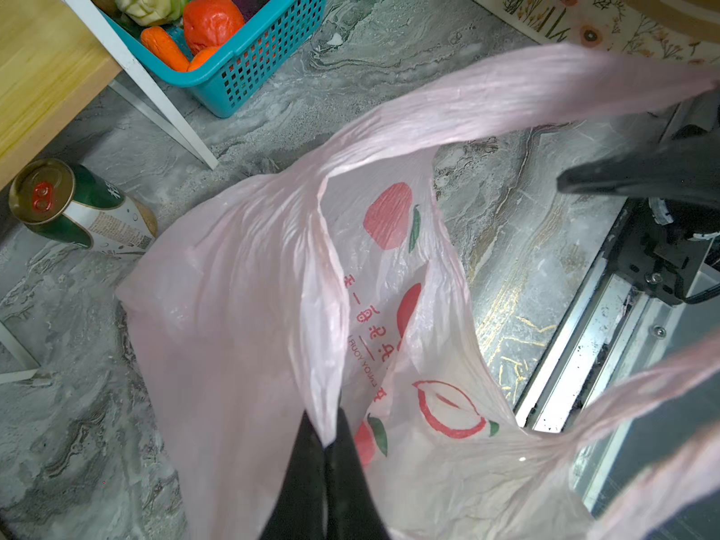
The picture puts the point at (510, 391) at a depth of 325mm.
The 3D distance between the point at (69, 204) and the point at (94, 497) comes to 265mm.
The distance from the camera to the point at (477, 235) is 354mm.
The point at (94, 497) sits 278mm from the camera.
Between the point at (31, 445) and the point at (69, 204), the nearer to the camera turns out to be the point at (69, 204).
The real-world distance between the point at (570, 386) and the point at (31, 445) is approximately 545mm.
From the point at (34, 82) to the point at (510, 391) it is 463mm.
